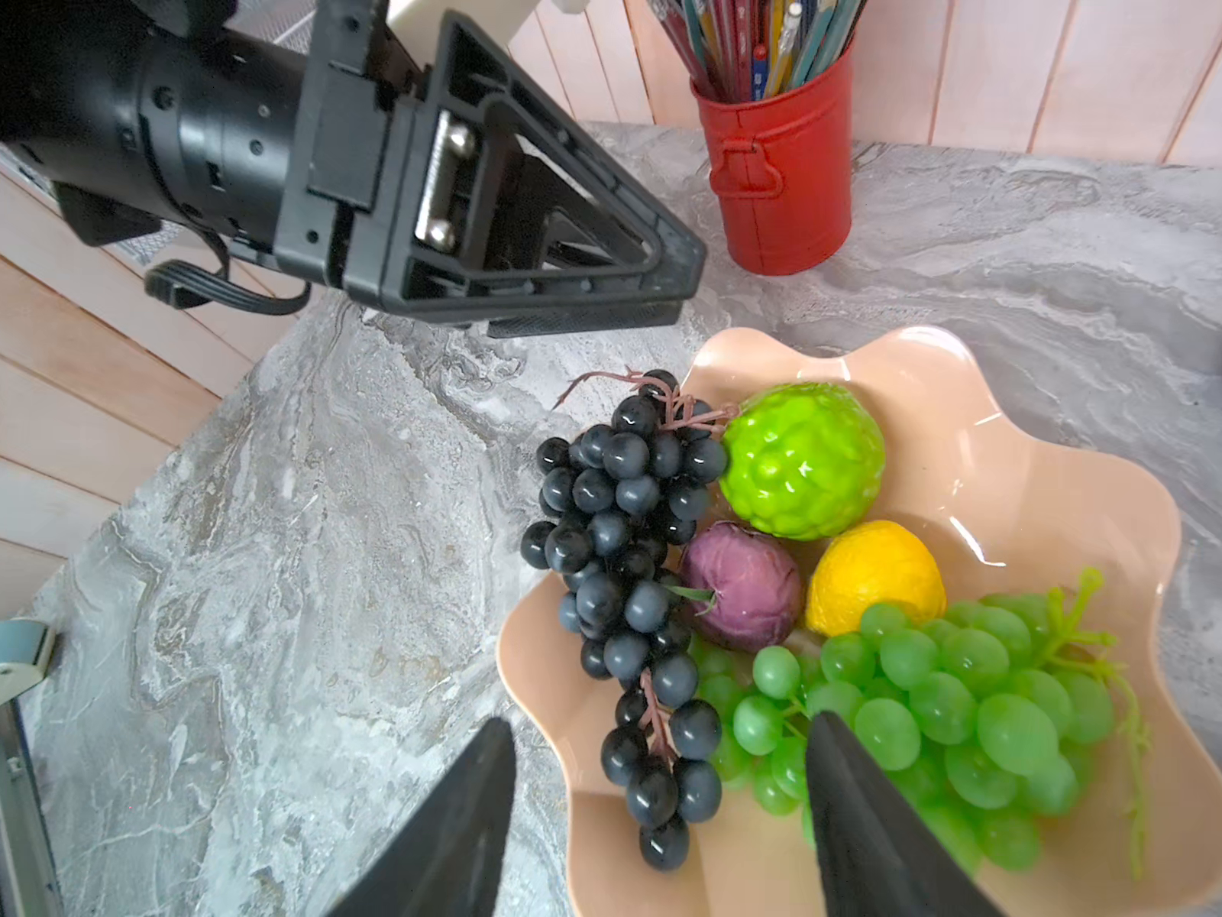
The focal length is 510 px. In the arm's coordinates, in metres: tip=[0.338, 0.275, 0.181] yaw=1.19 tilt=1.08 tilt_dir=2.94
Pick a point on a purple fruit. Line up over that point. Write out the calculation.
Purple fruit: pixel (739, 587)
Spot straight below the gripper: (755, 776)
Gap right in the picture ≈ 0.002 m
Gap up in the picture ≈ 0.062 m
Picture right, in the arm's axes = (cos(yaw), sin(yaw)) = (cos(1.19), sin(1.19)) = (0.372, 0.928)
Picture up, in the arm's axes = (-sin(yaw), cos(yaw)) = (-0.928, 0.372)
Move = gap right * picture right + gap up * picture up = 0.002 * (0.372, 0.928) + 0.062 * (-0.928, 0.372) = (-0.057, 0.025) m
Target = tip + move = (0.338, 0.275) + (-0.057, 0.025) = (0.281, 0.300) m
Distance to move = sqrt((-0.057)^2 + 0.025^2) = 0.062 m
Lined up to begin with (within 0.02 m)? 0.062 >= 0.02, so no
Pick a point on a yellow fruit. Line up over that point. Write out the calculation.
Yellow fruit: pixel (875, 575)
Spot straight below the gripper: (755, 776)
Gap right in the picture ≈ 0.056 m
Gap up in the picture ≈ 0.061 m
Picture right, in the arm's axes = (cos(yaw), sin(yaw)) = (cos(1.19), sin(1.19)) = (0.372, 0.928)
Picture up, in the arm's axes = (-sin(yaw), cos(yaw)) = (-0.928, 0.372)
Move = gap right * picture right + gap up * picture up = 0.056 * (0.372, 0.928) + 0.061 * (-0.928, 0.372) = (-0.036, 0.075) m
Target = tip + move = (0.338, 0.275) + (-0.036, 0.075) = (0.302, 0.350) m
Distance to move = sqrt((-0.036)^2 + 0.075^2) = 0.083 m
Lined up to begin with (within 0.02 m)? 0.083 >= 0.02, so no
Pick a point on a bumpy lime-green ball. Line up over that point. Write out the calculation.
Bumpy lime-green ball: pixel (803, 461)
Spot straight below the gripper: (755, 776)
Gap right in the picture ≈ 0.036 m
Gap up in the picture ≈ 0.099 m
Picture right, in the arm's axes = (cos(yaw), sin(yaw)) = (cos(1.19), sin(1.19)) = (0.372, 0.928)
Picture up, in the arm's axes = (-sin(yaw), cos(yaw)) = (-0.928, 0.372)
Move = gap right * picture right + gap up * picture up = 0.036 * (0.372, 0.928) + 0.099 * (-0.928, 0.372) = (-0.078, 0.070) m
Target = tip + move = (0.338, 0.275) + (-0.078, 0.070) = (0.260, 0.345) m
Distance to move = sqrt((-0.078)^2 + 0.070^2) = 0.105 m
Lined up to begin with (within 0.02 m)? 0.105 >= 0.02, so no
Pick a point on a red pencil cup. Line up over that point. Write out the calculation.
Red pencil cup: pixel (783, 182)
Spot straight below the gripper: (755, 776)
Gap right in the picture ≈ 0.054 m
Gap up in the picture ≈ 0.283 m
Picture right, in the arm's axes = (cos(yaw), sin(yaw)) = (cos(1.19), sin(1.19)) = (0.372, 0.928)
Picture up, in the arm's axes = (-sin(yaw), cos(yaw)) = (-0.928, 0.372)
Move = gap right * picture right + gap up * picture up = 0.054 * (0.372, 0.928) + 0.283 * (-0.928, 0.372) = (-0.243, 0.155) m
Target = tip + move = (0.338, 0.275) + (-0.243, 0.155) = (0.095, 0.430) m
Distance to move = sqrt((-0.243)^2 + 0.155^2) = 0.288 m
Lined up to begin with (within 0.02 m)? 0.288 >= 0.02, so no
